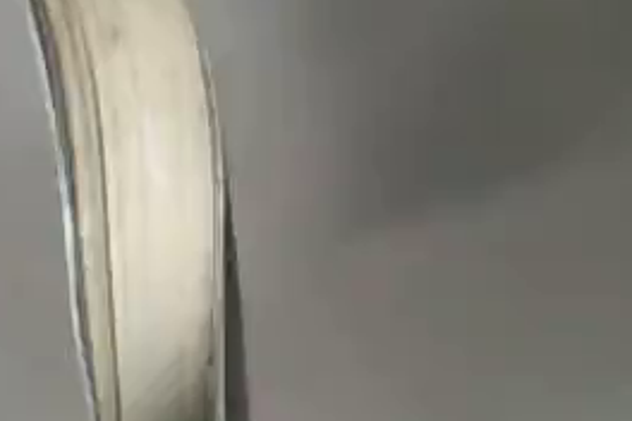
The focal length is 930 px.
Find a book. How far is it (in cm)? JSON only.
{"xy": [118, 218], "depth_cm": 12.1}
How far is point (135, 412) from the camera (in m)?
0.123
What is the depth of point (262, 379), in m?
0.580
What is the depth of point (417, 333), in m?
0.515
